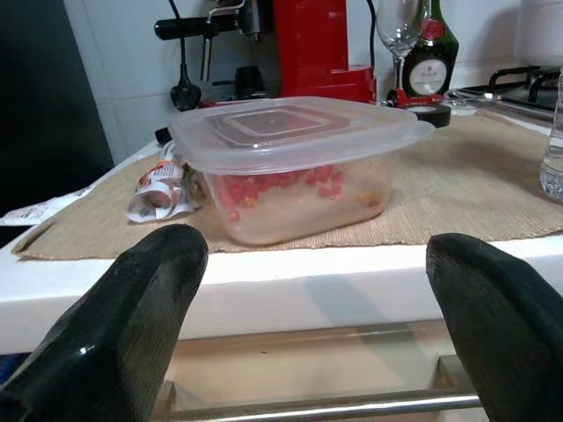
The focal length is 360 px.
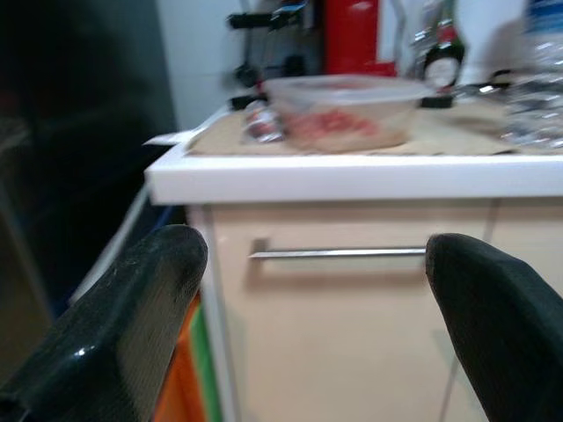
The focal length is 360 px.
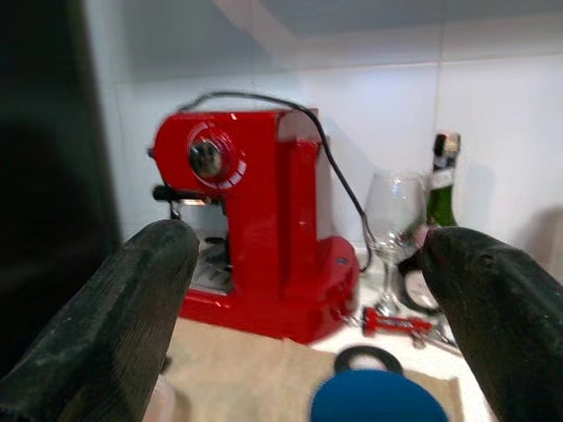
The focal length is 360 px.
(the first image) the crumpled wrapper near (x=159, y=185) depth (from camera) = 23.8 centimeters
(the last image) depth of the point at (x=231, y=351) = 43.3 centimeters
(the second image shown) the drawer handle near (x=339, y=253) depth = 36.1 centimeters
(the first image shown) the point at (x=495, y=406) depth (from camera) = 7.2 centimeters
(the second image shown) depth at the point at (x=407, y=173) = 33.4 centimeters
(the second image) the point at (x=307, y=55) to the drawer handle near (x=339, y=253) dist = 59.1 centimeters
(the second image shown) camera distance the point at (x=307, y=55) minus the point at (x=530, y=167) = 47.2 centimeters
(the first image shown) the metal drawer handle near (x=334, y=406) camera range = 20.9 centimeters
